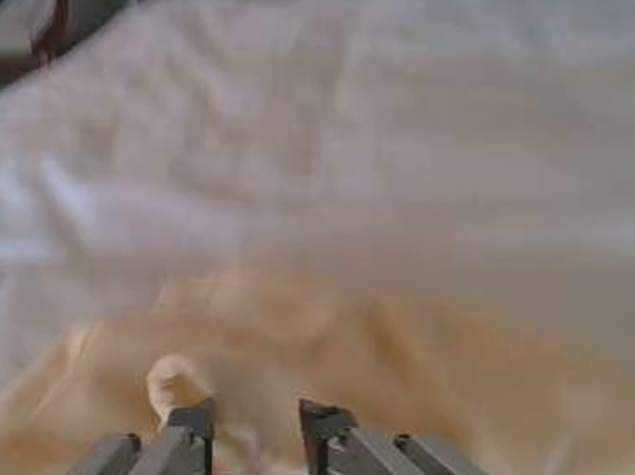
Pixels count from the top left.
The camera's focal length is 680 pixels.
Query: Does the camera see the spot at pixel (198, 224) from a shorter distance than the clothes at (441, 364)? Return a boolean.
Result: false
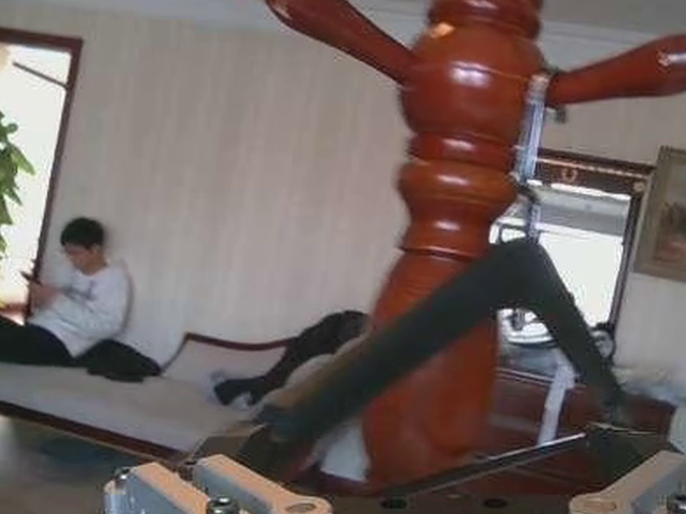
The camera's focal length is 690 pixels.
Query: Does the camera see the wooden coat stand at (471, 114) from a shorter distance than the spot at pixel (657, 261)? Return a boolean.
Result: true
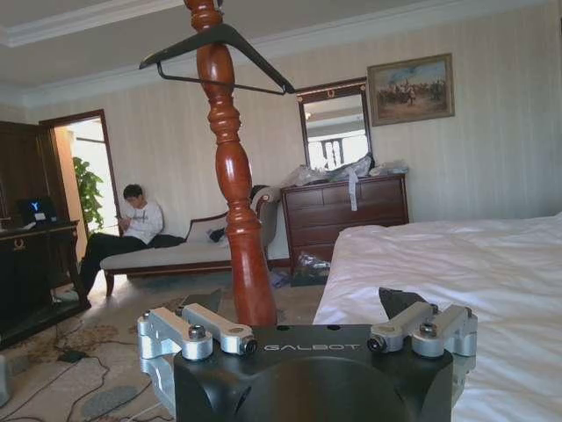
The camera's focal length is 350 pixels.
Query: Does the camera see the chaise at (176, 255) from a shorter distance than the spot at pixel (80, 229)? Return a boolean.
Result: true
